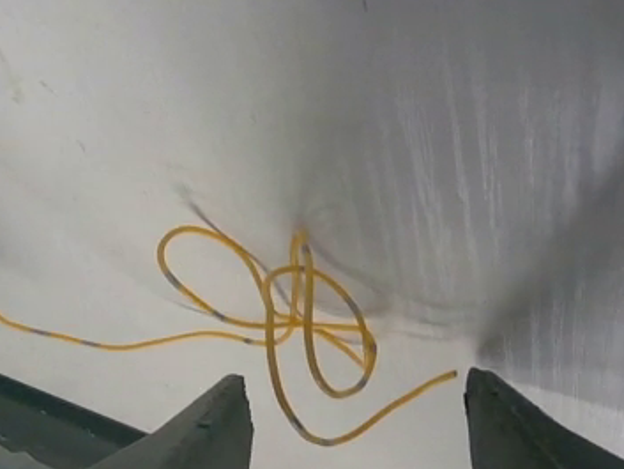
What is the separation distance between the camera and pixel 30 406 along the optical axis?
40.9cm

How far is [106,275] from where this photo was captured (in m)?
0.212

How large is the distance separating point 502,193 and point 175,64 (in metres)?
0.061

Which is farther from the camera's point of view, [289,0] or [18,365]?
[18,365]

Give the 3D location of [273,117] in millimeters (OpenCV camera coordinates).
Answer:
(-7, -20, 124)

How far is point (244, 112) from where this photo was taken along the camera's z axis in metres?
0.127

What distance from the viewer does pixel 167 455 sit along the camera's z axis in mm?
97

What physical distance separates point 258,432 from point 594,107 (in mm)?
197

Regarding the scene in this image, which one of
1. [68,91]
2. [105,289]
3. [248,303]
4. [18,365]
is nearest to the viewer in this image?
[68,91]

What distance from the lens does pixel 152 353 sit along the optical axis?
0.244m

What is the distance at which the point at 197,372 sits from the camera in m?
0.237

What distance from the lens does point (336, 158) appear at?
0.124 m

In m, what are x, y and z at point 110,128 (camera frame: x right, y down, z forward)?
(-0.042, -0.022, 0.152)

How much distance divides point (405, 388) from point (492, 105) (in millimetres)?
94

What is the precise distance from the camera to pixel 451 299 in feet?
0.450

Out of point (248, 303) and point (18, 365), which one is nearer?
point (248, 303)

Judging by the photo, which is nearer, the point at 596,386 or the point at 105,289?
the point at 596,386

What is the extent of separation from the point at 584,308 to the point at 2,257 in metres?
0.198

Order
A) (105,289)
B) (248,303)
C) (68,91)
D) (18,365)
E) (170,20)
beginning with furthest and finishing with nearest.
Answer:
1. (18,365)
2. (105,289)
3. (248,303)
4. (68,91)
5. (170,20)

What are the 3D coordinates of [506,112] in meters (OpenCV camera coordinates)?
(0.028, -0.017, 0.099)

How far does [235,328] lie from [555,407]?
0.298 feet

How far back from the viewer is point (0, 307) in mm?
287

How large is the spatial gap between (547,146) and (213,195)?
0.076 meters
